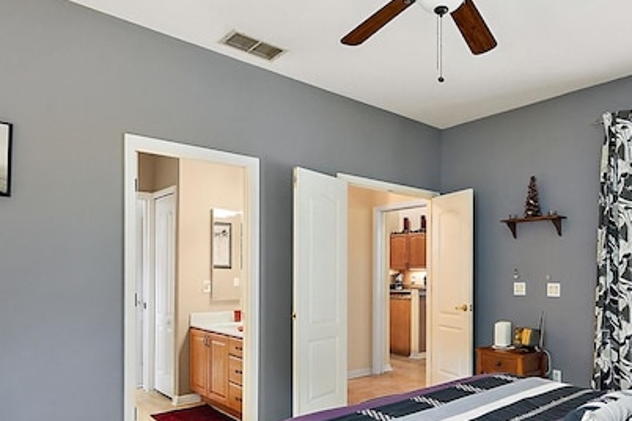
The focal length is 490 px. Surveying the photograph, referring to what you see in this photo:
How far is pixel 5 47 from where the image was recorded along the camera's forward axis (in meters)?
3.08

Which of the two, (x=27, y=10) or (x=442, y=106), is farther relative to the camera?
(x=442, y=106)

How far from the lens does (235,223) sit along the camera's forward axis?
5.34m

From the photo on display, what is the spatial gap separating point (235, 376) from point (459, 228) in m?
2.50

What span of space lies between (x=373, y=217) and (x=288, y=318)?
256 cm

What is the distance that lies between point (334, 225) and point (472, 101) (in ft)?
5.61

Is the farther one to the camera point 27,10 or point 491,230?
point 491,230

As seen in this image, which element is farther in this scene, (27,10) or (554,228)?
(554,228)

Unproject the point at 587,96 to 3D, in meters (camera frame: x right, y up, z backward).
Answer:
(2.27, 0.96, -3.94)

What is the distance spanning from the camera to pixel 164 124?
3539mm

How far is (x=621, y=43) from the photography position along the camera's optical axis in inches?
125

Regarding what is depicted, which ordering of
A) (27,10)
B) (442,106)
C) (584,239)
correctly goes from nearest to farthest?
1. (27,10)
2. (584,239)
3. (442,106)

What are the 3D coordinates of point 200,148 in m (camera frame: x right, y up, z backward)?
(-0.79, 0.42, -3.65)

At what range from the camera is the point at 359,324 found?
5.97 metres

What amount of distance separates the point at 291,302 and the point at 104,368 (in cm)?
140

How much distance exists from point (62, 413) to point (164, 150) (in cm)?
173

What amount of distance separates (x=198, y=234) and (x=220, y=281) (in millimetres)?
530

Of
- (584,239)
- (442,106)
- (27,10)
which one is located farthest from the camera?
(442,106)

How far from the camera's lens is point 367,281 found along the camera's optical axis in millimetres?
6136

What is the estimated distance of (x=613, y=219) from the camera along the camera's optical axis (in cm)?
346

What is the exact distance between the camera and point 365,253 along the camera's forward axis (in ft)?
20.3

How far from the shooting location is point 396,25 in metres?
3.20

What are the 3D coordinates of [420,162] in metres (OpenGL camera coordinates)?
(1.11, 0.49, -5.10)
